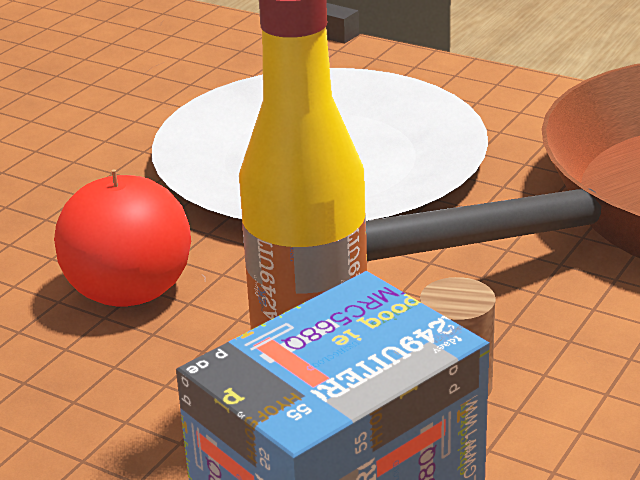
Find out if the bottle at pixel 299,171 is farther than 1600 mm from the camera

No.

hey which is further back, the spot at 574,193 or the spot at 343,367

It's the spot at 574,193.

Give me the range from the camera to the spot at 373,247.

It's about 740 mm away.

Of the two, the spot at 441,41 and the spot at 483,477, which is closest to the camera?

The spot at 483,477 is nearer the lens.

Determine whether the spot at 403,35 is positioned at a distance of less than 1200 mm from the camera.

No.

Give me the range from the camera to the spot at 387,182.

Approximately 922 mm.

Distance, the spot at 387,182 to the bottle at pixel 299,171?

Straight line: 294 mm.

